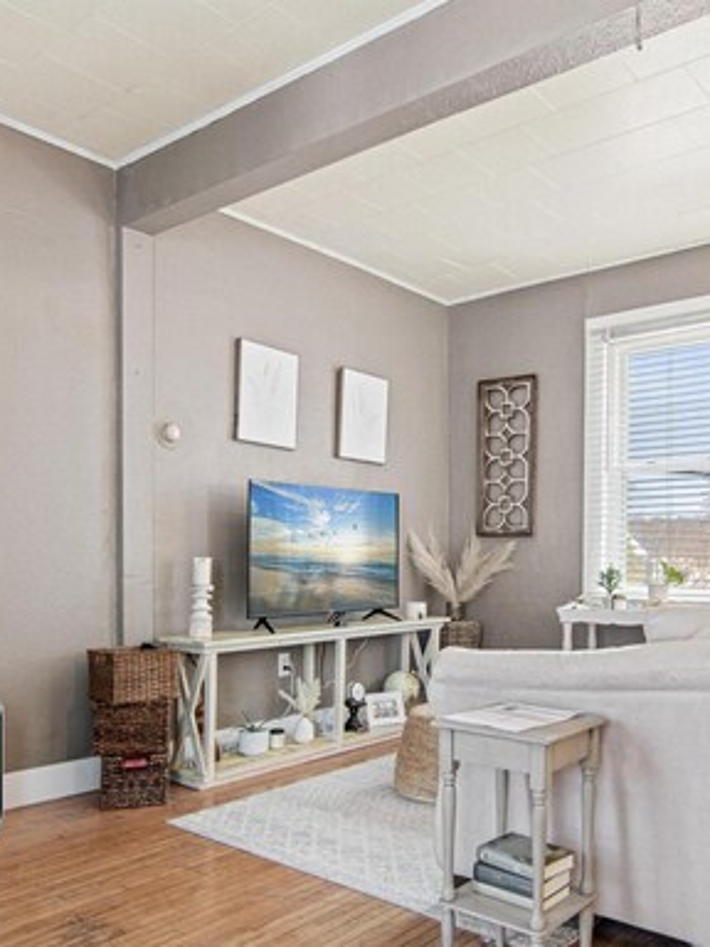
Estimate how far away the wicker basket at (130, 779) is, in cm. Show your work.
Endpoints: (99, 783), (170, 783)
Real span ≈ 29.4 cm
Apparent span = 170 - 99 = 71 px
Focal length ≈ 820 px
Depth = focal length × real span / apparent span = 820 × 29.4 / 71 = 339.5 cm
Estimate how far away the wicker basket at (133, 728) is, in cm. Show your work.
Endpoints: (91, 731), (176, 725)
Real span ≈ 35.3 cm
Apparent span = √((176 - 91)² + (731 - 725)²) = 85 px
Depth = focal length × real span / apparent span = 820 × 35.3 / 85 = 340.5 cm
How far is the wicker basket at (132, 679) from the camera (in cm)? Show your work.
Endpoints: (88, 677), (178, 673)
Real span ≈ 37.8 cm
Apparent span = √((178 - 88)² + (677 - 673)²) = 90 px
Depth = focal length × real span / apparent span = 820 × 37.8 / 90 = 344.4 cm
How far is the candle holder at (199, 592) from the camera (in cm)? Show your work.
Endpoints: (203, 555), (200, 639)
Real span ≈ 39.7 cm
Apparent span = √((203 - 200)² + (639 - 555)²) = 84 px
Depth = focal length × real span / apparent span = 820 × 39.7 / 84 = 387.5 cm
